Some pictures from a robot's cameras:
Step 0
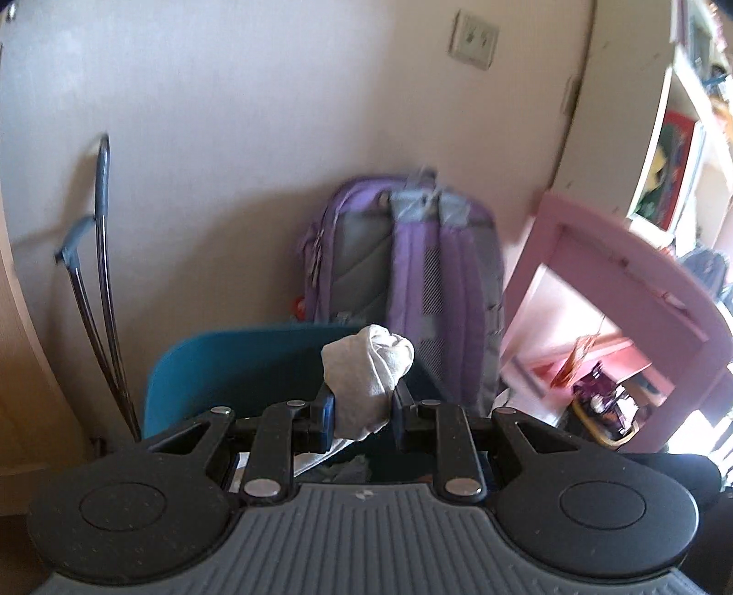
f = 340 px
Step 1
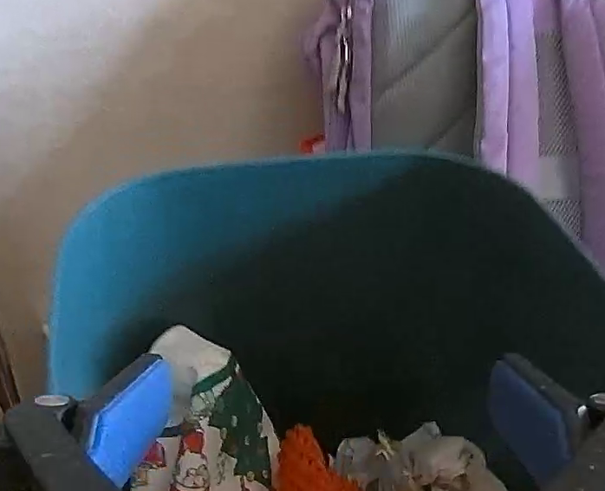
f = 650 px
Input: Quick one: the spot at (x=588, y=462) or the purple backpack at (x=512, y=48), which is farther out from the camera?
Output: purple backpack at (x=512, y=48)
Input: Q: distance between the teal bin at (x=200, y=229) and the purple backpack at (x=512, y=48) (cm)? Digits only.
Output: 28.0
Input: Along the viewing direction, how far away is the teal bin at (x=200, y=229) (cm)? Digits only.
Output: 32.8
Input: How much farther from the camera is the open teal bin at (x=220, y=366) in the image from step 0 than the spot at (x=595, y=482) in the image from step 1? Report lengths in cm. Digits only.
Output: 21.4
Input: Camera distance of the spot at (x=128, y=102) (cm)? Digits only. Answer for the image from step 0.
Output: 31.6
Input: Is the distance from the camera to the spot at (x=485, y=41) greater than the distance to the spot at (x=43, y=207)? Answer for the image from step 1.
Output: no
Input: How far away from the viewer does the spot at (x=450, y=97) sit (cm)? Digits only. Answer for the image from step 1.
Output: 47.2
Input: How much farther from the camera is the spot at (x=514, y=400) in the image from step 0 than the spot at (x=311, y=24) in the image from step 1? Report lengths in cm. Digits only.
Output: 25.7
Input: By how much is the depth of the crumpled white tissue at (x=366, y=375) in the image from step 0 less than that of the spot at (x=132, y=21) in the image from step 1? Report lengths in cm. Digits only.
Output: 37.6
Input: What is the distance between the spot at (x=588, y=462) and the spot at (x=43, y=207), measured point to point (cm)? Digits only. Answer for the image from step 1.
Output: 59.3
